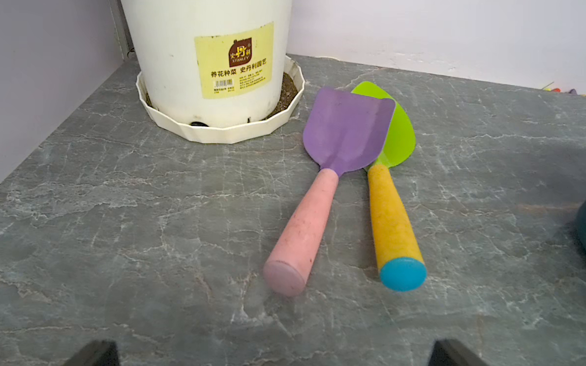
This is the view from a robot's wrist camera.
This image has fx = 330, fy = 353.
> Estimate how far from the lens point [310, 146] is. Write numbers in words.
Twenty-nine centimetres
> How far does the camera sit from point [160, 52]? Write numbers in words.
Twenty-five centimetres
> Taking 17 centimetres as the threshold, is point [324, 215] beyond it from the camera?
Yes
> Pick the nearer of point [417, 223] and point [46, 365].
Point [46, 365]
> Please report the distance between the lens and point [3, 352]. Write numbers in words.
Seventeen centimetres
> Point [190, 138] — depth? Write numbers in words.
Twenty-nine centimetres
